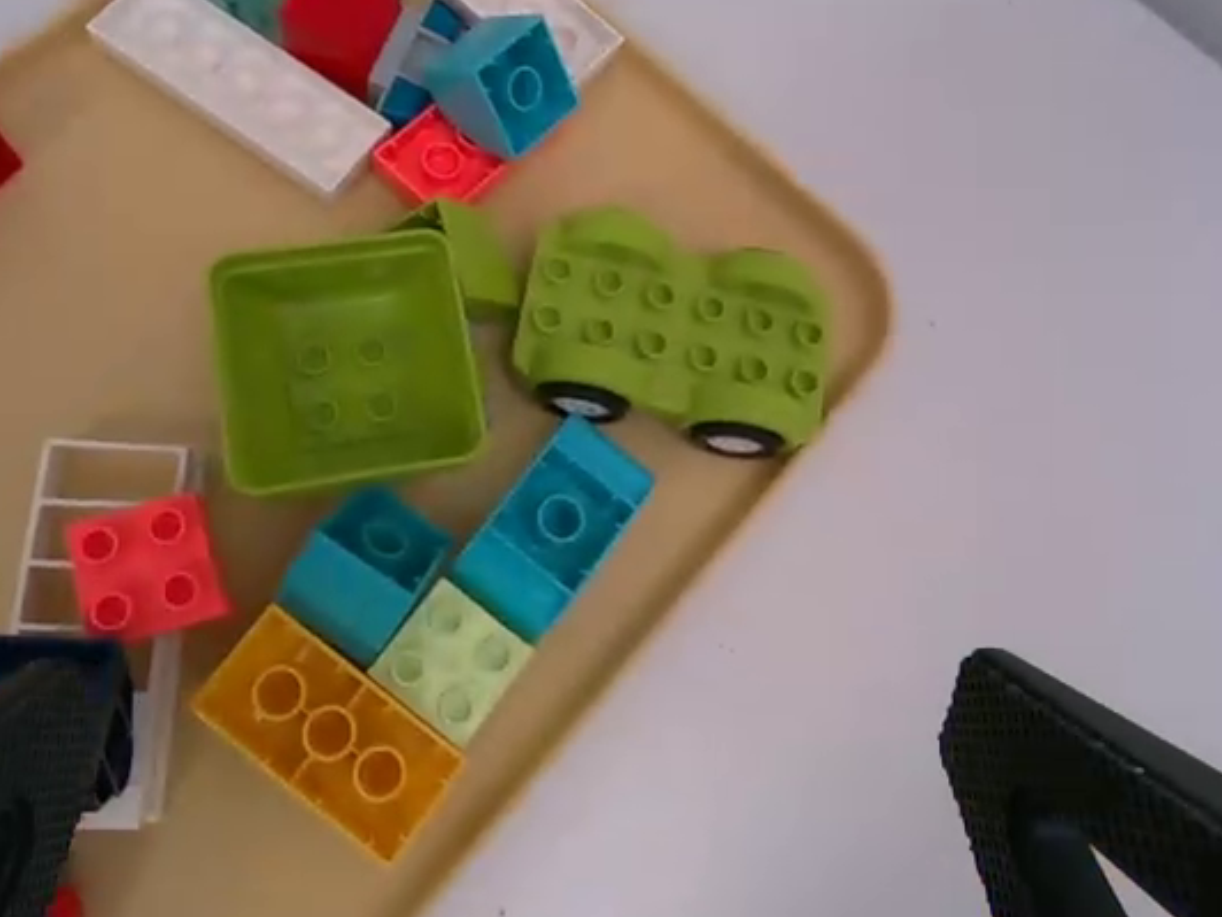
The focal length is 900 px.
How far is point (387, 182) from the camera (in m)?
0.292
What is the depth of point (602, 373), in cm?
25.5
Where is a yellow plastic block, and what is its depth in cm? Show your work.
Pixel: (281, 699)
Endpoints: (230, 655), (428, 812)
Apparent size = √((428 - 230)² + (812 - 655)²) = 253 px
Actual size ≈ 6.4 cm
Distance from the camera = focal length · actual size / apparent size = 900 · 6.4 / 253 = 22.8 cm
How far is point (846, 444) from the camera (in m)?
0.295
